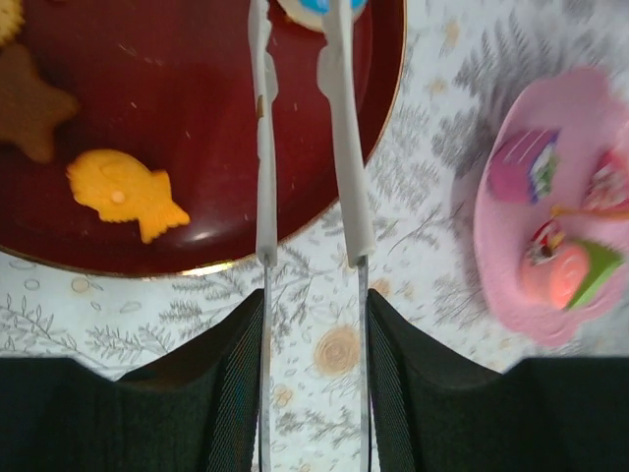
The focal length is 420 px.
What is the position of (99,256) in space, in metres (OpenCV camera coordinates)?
(-0.113, 0.011, 0.224)

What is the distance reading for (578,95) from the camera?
1.270ft

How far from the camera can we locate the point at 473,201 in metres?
0.360

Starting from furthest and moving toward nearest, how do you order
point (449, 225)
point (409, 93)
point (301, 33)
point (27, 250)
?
point (449, 225)
point (409, 93)
point (301, 33)
point (27, 250)

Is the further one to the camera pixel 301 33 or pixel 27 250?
pixel 301 33

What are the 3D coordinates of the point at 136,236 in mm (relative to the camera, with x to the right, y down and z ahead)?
(-101, 0, 241)

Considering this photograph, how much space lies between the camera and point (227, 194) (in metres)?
0.261

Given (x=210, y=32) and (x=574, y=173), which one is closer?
(x=210, y=32)

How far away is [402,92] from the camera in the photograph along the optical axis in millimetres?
313

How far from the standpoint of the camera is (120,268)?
0.722ft

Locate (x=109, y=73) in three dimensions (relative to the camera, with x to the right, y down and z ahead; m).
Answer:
(-0.108, -0.086, 0.225)

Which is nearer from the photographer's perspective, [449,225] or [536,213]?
[449,225]

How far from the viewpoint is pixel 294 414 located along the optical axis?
12.09 inches

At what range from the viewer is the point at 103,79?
0.224 metres

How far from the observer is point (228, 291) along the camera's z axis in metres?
0.273

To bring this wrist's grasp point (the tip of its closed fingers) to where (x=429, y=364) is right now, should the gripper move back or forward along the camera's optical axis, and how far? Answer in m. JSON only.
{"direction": "back", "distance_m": 0.070}

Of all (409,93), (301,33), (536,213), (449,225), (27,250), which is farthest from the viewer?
(536,213)

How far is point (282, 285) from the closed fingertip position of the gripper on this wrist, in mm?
143

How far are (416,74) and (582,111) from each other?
0.199 metres

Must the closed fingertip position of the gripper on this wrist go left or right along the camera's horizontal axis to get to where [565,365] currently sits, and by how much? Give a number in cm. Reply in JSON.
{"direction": "right", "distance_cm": 2.0}

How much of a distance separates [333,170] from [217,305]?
114mm

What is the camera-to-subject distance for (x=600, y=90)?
0.391 meters

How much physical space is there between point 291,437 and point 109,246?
0.187 m

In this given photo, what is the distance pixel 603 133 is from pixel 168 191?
0.424 m

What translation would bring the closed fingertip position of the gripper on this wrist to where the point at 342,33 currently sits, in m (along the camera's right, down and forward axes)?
(0.010, -0.097, 0.012)

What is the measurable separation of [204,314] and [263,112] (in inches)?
6.03

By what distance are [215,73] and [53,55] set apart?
81 mm
